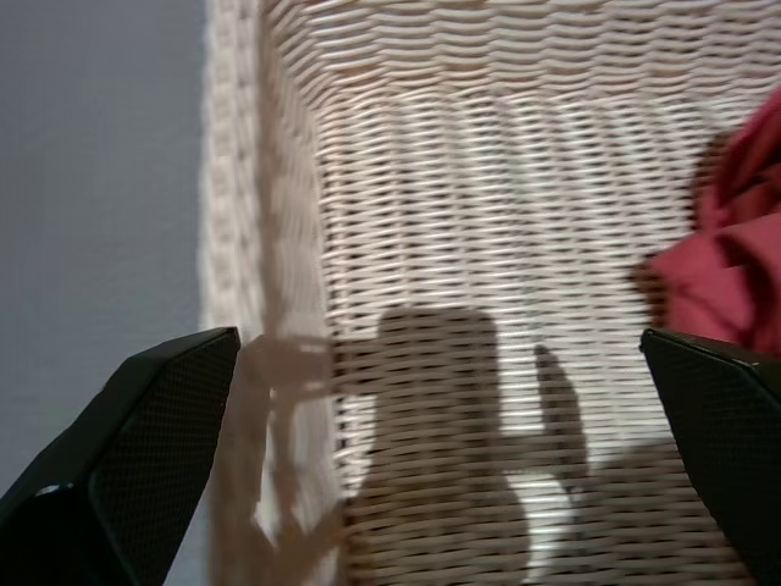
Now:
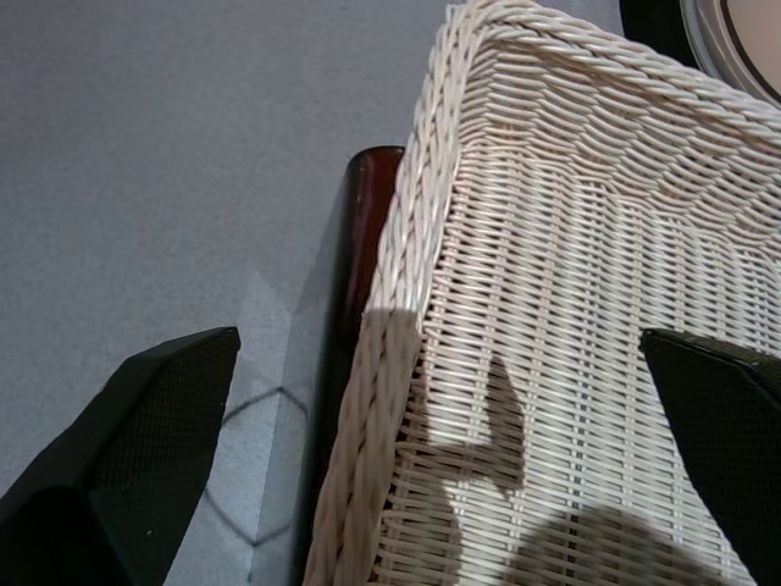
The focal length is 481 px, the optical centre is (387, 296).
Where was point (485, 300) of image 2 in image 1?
[393, 265]
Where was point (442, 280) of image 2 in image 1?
[338, 261]
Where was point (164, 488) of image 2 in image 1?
on the gripper
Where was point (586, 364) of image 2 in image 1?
[527, 290]
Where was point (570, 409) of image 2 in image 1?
[523, 345]
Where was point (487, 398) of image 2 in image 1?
[429, 365]
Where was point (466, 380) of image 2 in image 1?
[400, 354]
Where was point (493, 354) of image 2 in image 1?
[421, 317]
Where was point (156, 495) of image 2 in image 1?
on the gripper
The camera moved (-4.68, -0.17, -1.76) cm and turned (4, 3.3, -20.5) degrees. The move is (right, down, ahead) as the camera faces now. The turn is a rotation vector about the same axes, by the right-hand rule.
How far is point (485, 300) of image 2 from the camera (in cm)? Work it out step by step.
Match in image 1: (393, 265)
Lens distortion: small
Without the rotation = (393, 265) rotated by (-4, -3.3, 20.5) degrees = (370, 297)
Parallax in x = 370 − 485 = -115 px
Pixels from centre = 370 − 387 = -17 px
Depth = (focal length × move right − pixels from centre × move ahead) ÷ parallax = (481 × (-4.68) − (-17) × (-1.76)) ÷ (-115) = (-2251.08 − 29.92) ÷ (-115) = -2281 ÷ (-115) = 19.8 cm
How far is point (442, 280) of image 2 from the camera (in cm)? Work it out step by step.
Match in image 1: (338, 261)
Lens distortion: small
Without the rotation = (338, 261) rotated by (-4, -3.3, 20.5) degrees = (320, 274)
Parallax in x = 320 − 442 = -122 px
Pixels from centre = 320 − 387 = -67 px
Depth = (focal length × move right − pixels from centre × move ahead) ÷ parallax = (481 × (-4.68) − (-67) × (-1.76)) ÷ (-122) = (-2251.08 − 117.92) ÷ (-122) = -2369 ÷ (-122) = 19.4 cm
